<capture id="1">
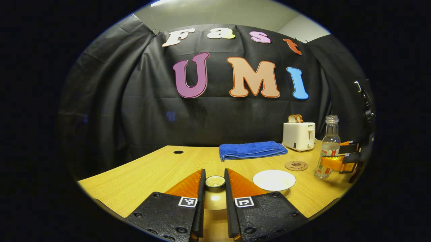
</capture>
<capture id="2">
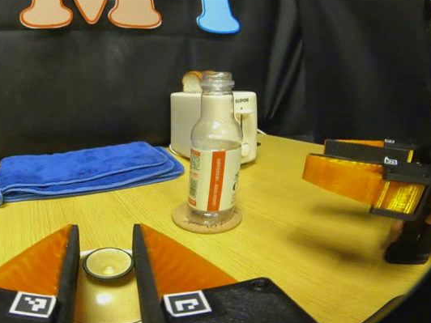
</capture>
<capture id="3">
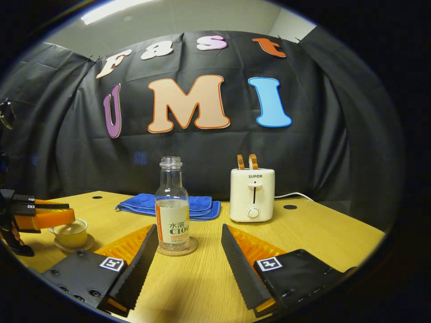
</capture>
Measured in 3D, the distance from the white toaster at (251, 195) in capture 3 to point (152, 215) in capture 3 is 31.1 centimetres.
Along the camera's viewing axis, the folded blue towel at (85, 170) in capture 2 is 42.8 centimetres out.
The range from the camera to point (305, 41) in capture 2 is 81.3 centimetres.
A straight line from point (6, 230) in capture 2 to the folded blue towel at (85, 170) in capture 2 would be 21.8 centimetres long.
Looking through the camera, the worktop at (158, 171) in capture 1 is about 28.3 centimetres away.
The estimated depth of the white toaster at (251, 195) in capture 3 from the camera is 35.1 centimetres.
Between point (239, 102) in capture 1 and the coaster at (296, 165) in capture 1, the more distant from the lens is point (239, 102) in capture 1.
